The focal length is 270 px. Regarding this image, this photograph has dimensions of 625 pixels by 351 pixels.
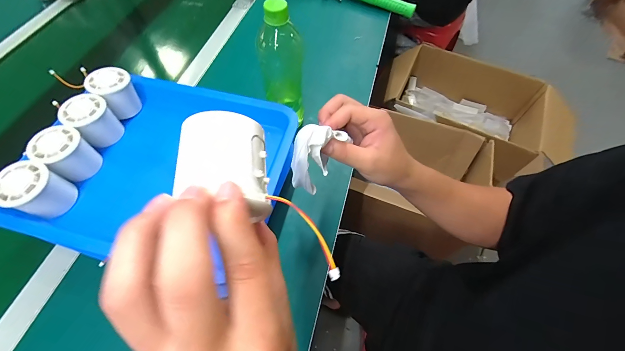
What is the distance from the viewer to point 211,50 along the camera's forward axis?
78.1 centimetres

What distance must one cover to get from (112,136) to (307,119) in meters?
0.314

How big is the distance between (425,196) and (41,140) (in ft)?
1.593

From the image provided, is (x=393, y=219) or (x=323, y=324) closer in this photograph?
(x=393, y=219)

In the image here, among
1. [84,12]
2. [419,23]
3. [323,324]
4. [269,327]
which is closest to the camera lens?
[269,327]

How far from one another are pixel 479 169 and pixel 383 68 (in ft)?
2.178

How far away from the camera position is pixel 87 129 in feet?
1.209

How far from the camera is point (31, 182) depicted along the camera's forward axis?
0.312m

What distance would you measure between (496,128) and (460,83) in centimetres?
24.8

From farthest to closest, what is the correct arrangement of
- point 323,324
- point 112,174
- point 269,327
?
point 323,324 > point 112,174 > point 269,327

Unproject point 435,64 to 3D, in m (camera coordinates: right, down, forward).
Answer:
(0.522, -0.474, 1.168)

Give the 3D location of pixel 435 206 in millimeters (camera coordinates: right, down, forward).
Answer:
(159, 40, 355)

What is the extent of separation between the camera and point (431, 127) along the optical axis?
92.5 centimetres

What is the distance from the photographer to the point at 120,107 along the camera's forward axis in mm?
408

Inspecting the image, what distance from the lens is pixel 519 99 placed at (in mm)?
1129

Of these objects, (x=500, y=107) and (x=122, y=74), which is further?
(x=500, y=107)

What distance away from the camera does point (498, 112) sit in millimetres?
1214

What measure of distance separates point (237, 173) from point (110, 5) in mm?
976

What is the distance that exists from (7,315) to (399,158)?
21.36 inches

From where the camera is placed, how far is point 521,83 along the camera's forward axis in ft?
3.535

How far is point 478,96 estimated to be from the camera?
3.915ft

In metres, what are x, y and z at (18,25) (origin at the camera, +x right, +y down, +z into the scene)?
(-0.747, -0.381, 0.697)

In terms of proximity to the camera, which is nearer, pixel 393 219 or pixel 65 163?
pixel 65 163
